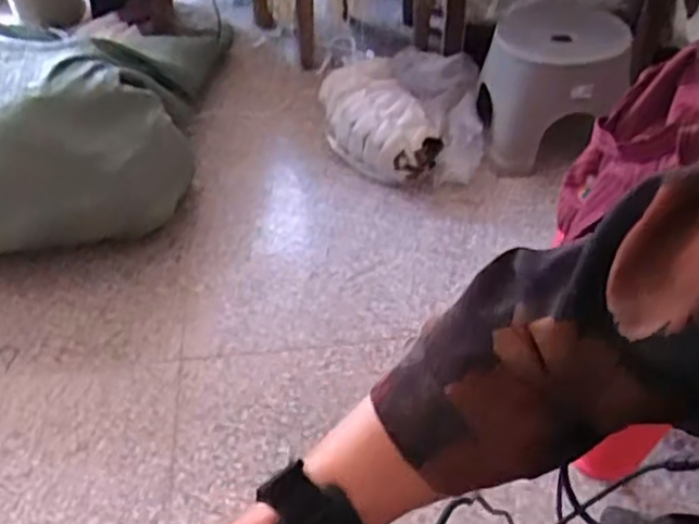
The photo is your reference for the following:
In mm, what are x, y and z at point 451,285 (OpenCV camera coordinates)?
(170, 40, 1230)

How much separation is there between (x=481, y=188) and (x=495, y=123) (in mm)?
159

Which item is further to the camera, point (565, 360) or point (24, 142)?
point (24, 142)

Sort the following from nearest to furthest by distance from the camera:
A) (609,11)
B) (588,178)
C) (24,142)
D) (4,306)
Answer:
1. (588,178)
2. (24,142)
3. (4,306)
4. (609,11)

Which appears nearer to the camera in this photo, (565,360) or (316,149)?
(565,360)

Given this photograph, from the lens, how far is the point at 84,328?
1.22 m

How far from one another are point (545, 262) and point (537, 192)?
1.09 m

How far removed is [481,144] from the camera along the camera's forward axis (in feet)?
4.96

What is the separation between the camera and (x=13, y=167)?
3.784 ft

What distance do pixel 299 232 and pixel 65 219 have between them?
408 millimetres

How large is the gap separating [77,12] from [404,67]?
1.06 metres

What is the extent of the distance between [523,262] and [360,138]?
3.826 feet

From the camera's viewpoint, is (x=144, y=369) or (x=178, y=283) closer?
(x=144, y=369)

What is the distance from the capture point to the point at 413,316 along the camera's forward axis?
1181 mm

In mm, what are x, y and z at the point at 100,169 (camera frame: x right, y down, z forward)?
(-403, -149, 1203)

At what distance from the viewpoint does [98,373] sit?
3.788 feet

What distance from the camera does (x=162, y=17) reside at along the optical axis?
2.06m

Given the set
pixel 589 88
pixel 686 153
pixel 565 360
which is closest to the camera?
pixel 565 360

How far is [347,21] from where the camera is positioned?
2054 mm

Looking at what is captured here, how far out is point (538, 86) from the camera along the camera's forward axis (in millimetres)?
1370

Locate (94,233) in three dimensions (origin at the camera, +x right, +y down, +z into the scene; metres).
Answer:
(-0.444, -0.049, 1.285)

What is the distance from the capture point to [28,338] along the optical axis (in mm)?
1210

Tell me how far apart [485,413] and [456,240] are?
1001mm
